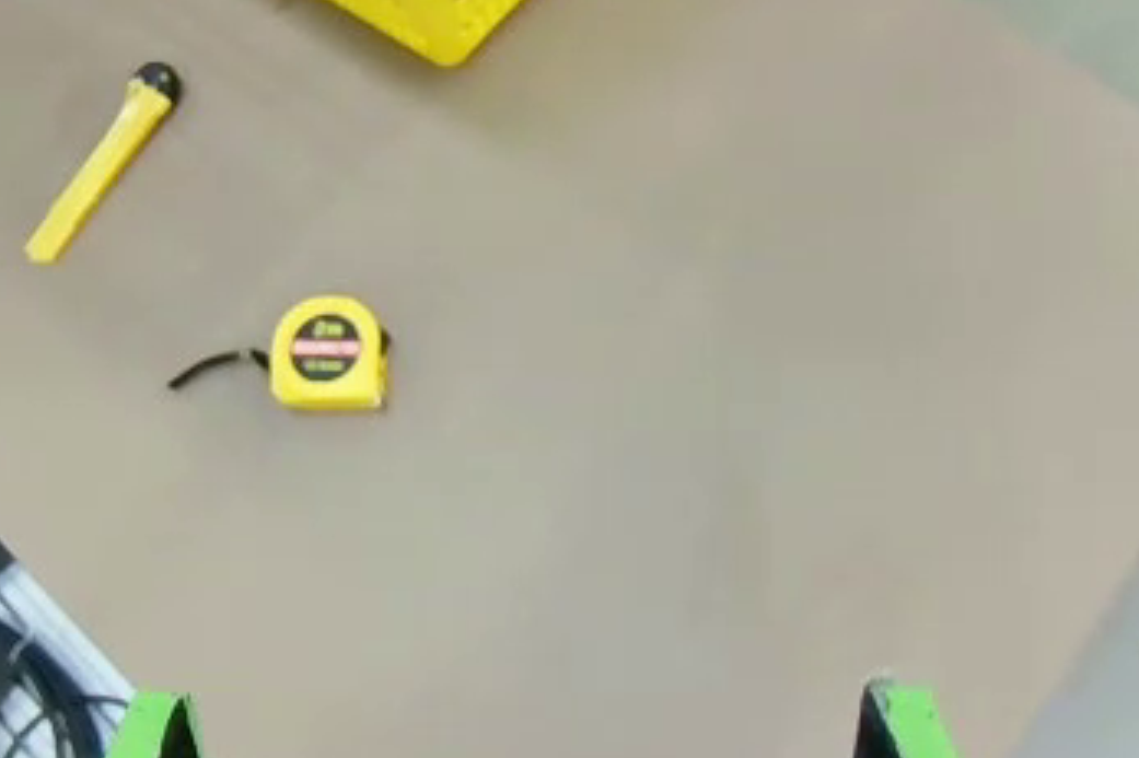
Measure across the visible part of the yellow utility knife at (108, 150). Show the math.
True size ≈ 14.3 cm
Endpoints: (27, 255), (170, 71)
Size in pixels = sqrt((170 - 27)^2 + (255 - 71)^2) = 233 px
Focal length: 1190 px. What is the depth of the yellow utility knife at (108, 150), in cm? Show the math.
Depth = focal length * true size / size in pixels = 1190 * 14.3 / 233 = 73.0 cm
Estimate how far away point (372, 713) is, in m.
0.564
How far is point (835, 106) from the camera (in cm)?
64.0
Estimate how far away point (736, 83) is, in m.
0.655
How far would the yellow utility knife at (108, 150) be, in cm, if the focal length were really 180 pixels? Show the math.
Depth = focal length * true size / size in pixels = 180 * 14.3 / 233 = 11.0 cm
